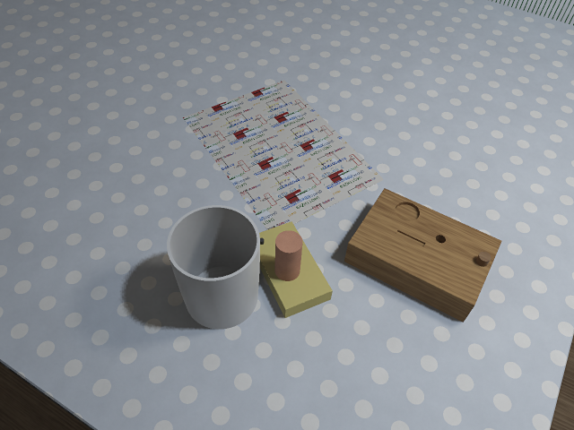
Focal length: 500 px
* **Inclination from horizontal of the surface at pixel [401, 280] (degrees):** 90
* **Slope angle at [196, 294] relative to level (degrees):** 88
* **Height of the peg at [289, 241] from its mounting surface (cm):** 6.6
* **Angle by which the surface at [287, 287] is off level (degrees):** 0
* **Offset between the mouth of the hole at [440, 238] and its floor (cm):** 1.3
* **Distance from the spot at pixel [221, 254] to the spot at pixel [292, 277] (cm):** 10.0
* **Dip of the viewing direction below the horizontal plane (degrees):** 52
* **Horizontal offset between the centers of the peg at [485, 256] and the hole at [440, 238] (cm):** 5.9
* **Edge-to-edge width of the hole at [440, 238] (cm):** 1.3
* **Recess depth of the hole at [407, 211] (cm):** 0.6
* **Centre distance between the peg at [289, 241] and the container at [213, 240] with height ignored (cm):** 9.0
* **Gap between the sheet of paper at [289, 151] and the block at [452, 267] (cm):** 4.1
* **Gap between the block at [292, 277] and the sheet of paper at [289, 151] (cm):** 0.4
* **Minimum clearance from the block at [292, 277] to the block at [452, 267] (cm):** 4.5
